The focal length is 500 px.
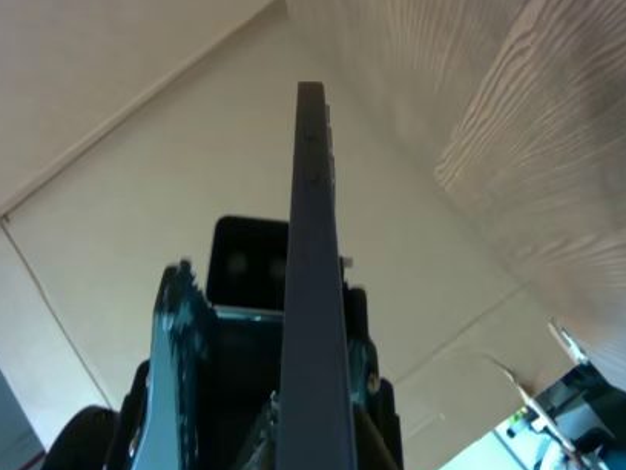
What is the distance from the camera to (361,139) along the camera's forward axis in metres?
0.85

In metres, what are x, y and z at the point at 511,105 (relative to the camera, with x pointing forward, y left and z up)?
(0.396, -0.160, 0.104)

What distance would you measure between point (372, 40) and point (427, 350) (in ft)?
1.60

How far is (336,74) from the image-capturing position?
2.857 feet

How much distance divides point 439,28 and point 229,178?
55.0 cm

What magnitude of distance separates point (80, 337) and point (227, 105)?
1.644 feet

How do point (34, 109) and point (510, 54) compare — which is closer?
point (510, 54)

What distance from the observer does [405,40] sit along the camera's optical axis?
1.621 ft

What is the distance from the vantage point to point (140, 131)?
0.93 meters

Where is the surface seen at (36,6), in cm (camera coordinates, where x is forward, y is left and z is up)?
(56.1, 30.5, 25.2)

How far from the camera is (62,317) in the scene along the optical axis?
929mm

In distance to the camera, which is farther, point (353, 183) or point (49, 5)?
point (353, 183)

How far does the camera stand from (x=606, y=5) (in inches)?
9.51

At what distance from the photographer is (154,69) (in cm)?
80.2

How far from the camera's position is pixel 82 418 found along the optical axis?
255mm

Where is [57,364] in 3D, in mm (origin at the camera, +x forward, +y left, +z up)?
(922, 469, -239)

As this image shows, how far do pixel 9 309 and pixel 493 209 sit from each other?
2.887ft

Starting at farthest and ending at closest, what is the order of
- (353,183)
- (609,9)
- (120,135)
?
(120,135), (353,183), (609,9)

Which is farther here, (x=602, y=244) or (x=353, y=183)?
(x=353, y=183)

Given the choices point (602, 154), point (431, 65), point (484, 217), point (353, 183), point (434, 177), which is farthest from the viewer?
point (353, 183)

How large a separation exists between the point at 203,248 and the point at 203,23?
36.7cm

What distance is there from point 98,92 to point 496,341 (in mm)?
733

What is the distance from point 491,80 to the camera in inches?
15.59
